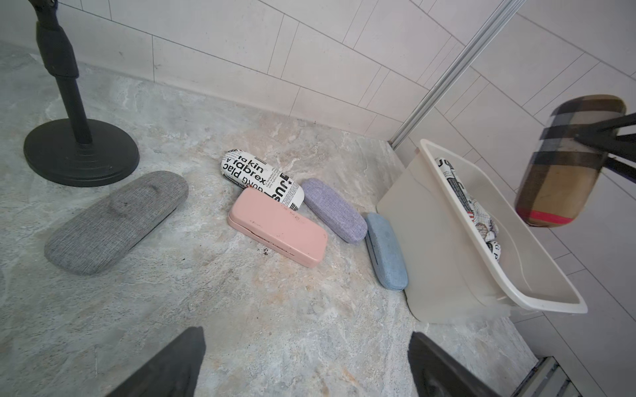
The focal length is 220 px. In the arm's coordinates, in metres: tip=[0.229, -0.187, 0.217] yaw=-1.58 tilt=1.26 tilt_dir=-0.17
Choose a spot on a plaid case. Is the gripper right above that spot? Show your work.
Plaid case: at (564, 161)
Where the gripper would land: (220, 390)
Gap right in the image ≈ 0.307 m
Gap up in the image ≈ 0.198 m
Image right, in the arm's axes = (cos(yaw), sin(yaw)) = (cos(-1.58), sin(-1.58)) = (-0.009, -1.000)
Image up, in the arm's axes = (-sin(yaw), cos(yaw)) = (1.000, -0.009)
Move = gap right × image right + gap up × image up = 0.307 × (-0.009, -1.000) + 0.198 × (1.000, -0.009) = (0.195, -0.309) m
Target = tip + move = (0.229, -0.187) + (0.195, -0.309) = (0.424, -0.496) m
Distance to move = √(0.195² + (-0.309)²) = 0.365 m
Lined up (within 0.02 m)? 0.365 ≥ 0.02, so no
